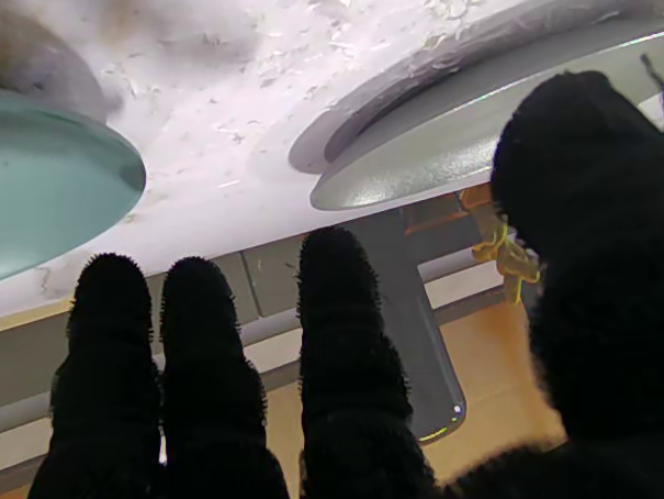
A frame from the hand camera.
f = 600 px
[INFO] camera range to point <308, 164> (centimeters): 28.9
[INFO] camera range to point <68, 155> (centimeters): 14.2
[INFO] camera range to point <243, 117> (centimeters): 20.0
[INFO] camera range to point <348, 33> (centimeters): 16.9
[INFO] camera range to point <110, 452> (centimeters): 9.7
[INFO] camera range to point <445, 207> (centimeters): 65.7
